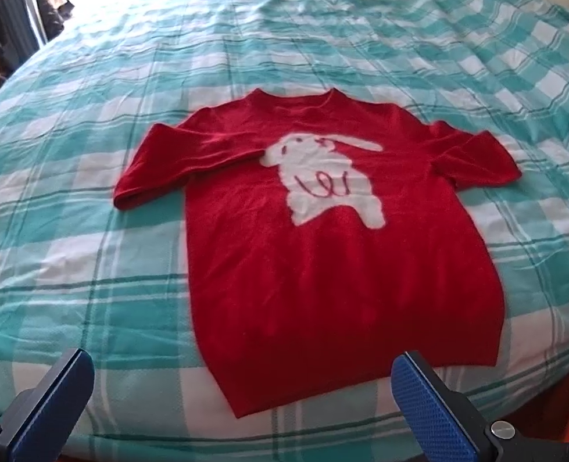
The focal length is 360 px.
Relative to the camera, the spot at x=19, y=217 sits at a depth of 0.407 meters.
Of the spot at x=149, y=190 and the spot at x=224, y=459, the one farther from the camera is the spot at x=149, y=190.
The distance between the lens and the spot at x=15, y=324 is 0.284 meters.
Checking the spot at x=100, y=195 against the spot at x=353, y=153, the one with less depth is the spot at x=100, y=195.
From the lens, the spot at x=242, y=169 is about 0.459 meters away.
